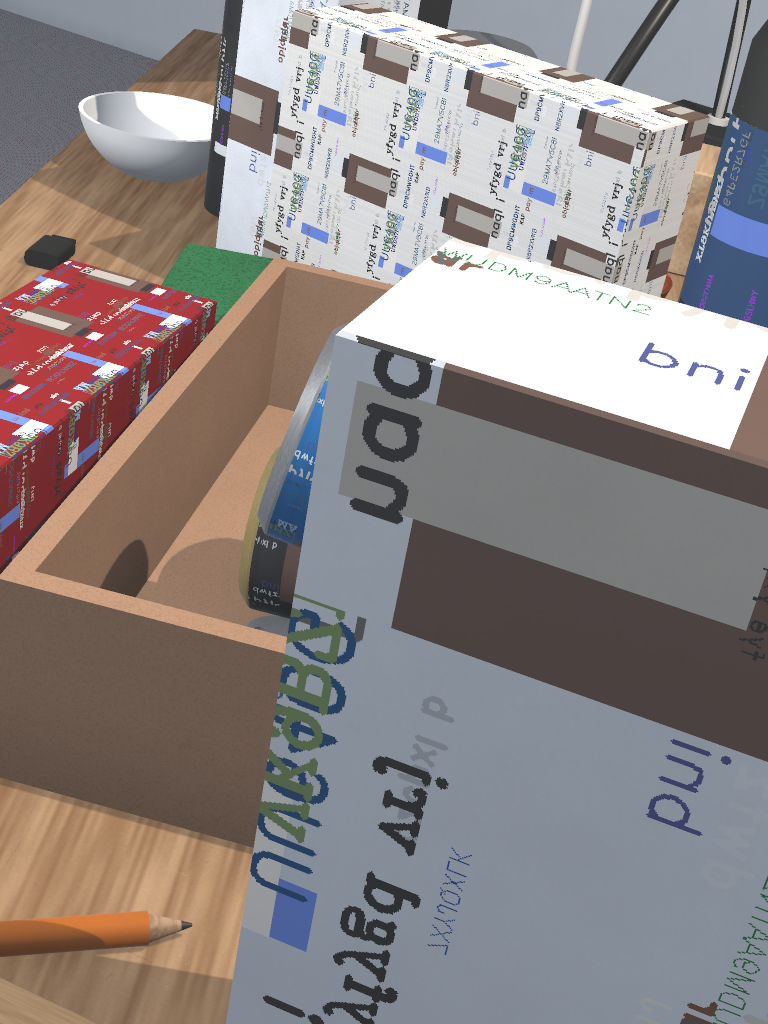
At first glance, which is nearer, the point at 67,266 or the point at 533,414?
the point at 533,414

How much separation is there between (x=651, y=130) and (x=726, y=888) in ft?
1.468

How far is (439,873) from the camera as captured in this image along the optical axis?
0.954 feet

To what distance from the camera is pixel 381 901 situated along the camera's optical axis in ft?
0.983

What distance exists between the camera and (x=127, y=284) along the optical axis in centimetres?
63.5

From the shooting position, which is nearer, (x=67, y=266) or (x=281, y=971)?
(x=281, y=971)

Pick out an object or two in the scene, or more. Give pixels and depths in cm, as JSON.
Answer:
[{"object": "plug", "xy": [50, 252], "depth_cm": 81.7}]

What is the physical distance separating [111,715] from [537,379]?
9.48 inches

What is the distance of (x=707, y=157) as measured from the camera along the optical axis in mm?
988

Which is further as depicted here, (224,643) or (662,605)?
(224,643)

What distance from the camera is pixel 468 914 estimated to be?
11.52 inches

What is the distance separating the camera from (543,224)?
688 millimetres

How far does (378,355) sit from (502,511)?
3.4 centimetres

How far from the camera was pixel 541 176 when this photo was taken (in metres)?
0.680

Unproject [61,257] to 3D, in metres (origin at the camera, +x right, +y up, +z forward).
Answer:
(-0.181, 0.143, 0.820)

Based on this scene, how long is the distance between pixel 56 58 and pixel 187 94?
3694 millimetres

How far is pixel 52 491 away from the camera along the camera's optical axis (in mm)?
530

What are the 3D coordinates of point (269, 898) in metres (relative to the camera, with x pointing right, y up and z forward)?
(-0.024, -0.082, 0.311)
